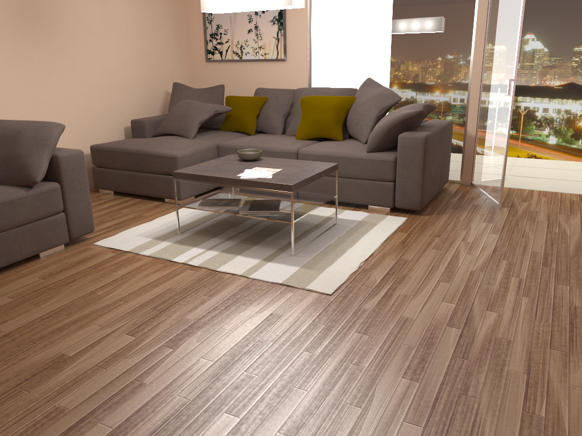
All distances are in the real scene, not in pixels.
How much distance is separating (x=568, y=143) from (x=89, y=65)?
780 centimetres

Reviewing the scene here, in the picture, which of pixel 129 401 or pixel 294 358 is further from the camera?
pixel 294 358

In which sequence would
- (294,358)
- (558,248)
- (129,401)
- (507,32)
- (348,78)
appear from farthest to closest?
(348,78)
(507,32)
(558,248)
(294,358)
(129,401)

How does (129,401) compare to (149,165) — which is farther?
(149,165)

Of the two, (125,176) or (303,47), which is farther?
(303,47)

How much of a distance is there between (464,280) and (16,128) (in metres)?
3.47

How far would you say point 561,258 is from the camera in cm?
370

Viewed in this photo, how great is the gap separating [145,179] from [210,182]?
1613 millimetres

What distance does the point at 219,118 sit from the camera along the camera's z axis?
6298 millimetres

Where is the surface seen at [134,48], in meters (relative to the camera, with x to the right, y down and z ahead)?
(-1.94, -2.11, 6.27)

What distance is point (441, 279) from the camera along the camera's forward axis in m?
3.38

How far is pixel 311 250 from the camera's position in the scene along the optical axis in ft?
12.8

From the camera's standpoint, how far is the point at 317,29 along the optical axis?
6.20 m

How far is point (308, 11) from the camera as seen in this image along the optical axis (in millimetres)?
6172

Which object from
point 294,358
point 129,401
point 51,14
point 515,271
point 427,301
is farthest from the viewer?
point 51,14

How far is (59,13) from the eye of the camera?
529cm

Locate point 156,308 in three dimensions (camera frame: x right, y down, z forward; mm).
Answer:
(-814, 547, 3041)

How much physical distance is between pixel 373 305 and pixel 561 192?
3517mm

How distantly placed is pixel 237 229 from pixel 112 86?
9.35 feet

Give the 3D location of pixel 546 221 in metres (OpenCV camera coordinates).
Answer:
(2.29, 0.03, 4.52)

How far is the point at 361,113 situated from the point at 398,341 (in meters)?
3.13

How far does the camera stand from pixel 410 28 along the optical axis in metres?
5.69

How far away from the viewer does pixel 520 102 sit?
9.27 meters
